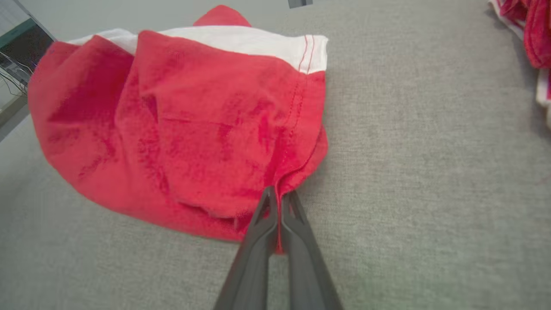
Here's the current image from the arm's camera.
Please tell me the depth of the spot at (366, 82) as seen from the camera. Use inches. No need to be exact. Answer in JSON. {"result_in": 6}
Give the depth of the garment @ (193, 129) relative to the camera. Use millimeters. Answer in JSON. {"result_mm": 123}
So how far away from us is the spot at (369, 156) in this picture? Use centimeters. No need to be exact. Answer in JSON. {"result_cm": 12}
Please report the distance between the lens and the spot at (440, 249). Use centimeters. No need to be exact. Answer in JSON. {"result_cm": 9}
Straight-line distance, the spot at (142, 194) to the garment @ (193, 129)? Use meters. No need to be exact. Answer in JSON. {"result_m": 0.05}
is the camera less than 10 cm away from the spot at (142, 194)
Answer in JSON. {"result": false}
